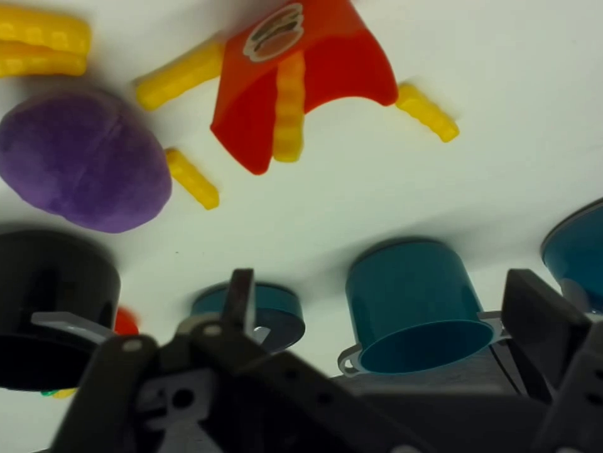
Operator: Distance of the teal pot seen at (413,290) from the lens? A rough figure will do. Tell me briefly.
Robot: Close to 38 centimetres.
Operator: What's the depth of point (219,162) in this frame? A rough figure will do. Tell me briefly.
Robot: It's 31 centimetres away.
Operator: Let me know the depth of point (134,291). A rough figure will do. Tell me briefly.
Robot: Approximately 42 centimetres.
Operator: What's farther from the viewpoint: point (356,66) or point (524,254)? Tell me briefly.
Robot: Farther: point (524,254)
